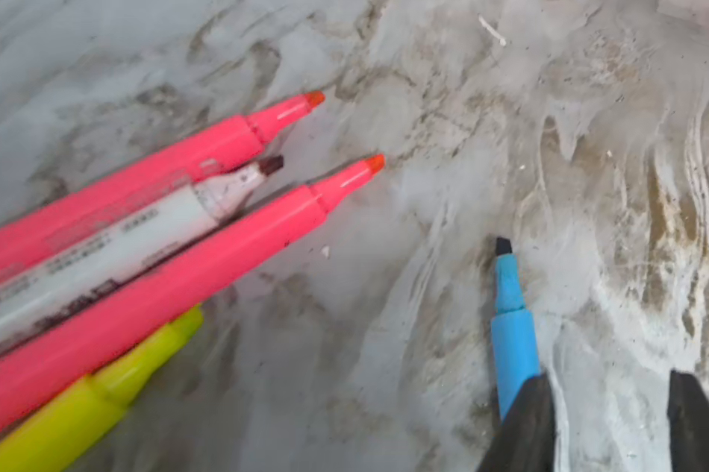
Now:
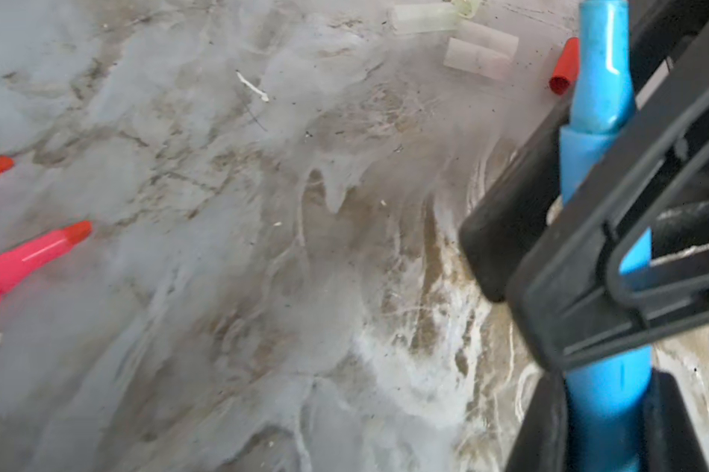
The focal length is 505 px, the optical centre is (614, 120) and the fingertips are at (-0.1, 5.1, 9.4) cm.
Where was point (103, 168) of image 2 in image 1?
[384, 104]
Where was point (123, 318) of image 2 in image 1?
[411, 245]
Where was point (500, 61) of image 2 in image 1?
out of view
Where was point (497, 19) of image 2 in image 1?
out of view
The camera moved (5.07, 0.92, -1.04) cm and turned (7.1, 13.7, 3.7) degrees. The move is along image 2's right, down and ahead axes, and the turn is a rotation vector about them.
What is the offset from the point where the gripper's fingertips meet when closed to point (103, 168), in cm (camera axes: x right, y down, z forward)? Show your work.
Match in image 1: (384, 104)
Lens distortion: small
Corrected for the turn = (384, 104) rotated by (-7.1, -13.7, -3.7) degrees = (216, 191)
Disparity in x = 216 - 103 = 113 px
Pixels from centre = 216 - 614 = -398 px
Depth = (focal length * move right - pixels from centre * move ahead) / disparity = (505 * 5.07 - (-398) * (-1.04)) / 113 = (2560.35 - 413.92) / 113 = 2146.43 / 113 = 19.0 cm
Right of the camera: about -19.3 cm
Down from the camera: about 1.6 cm
From the fingertips = (right, down, depth) - fingertips = (-19.3, 1.6, 19.0) - (-0.1, 5.1, 9.4) = (-19.2, -3.5, 9.6) cm
Is that point where the fingertips would close? no
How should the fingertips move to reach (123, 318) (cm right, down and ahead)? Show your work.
Match in image 1: (411, 245)
Lens distortion: small
Corrected for the turn = (411, 245) rotated by (-7.1, -13.7, -3.7) degrees = (251, 358)
Disparity in x = 251 - 123 = 128 px
Pixels from centre = 251 - 614 = -363 px
Depth = (focal length * move right - pixels from centre * move ahead) / disparity = (505 * 5.07 - (-363) * (-1.04)) / 128 = (2560.35 - 377.52) / 128 = 2182.83 / 128 = 17.1 cm
Right of the camera: about -16.7 cm
Down from the camera: about 6.2 cm
From the fingertips = (right, down, depth) - fingertips = (-16.7, 6.2, 17.1) - (-0.1, 5.1, 9.4) = (-16.6, 1.1, 7.7) cm
Is that point where the fingertips would close? no
